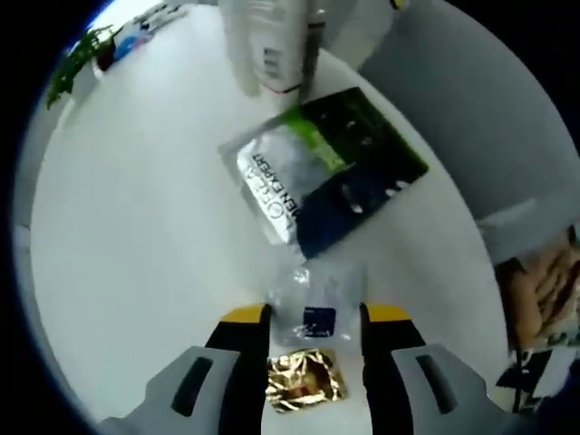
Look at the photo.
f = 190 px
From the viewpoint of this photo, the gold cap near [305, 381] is 4.4 inches away.
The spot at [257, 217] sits 5.3 inches from the camera.
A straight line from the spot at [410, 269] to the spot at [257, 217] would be 4.9 inches long.
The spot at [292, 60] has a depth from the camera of 3.8 inches.
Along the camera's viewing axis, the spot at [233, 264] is 5.0 inches out.
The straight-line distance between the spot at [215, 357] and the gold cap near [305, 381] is 3.8 inches.
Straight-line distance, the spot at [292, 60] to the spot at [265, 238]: 5.0 inches.
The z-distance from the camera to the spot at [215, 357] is 2.1 inches.
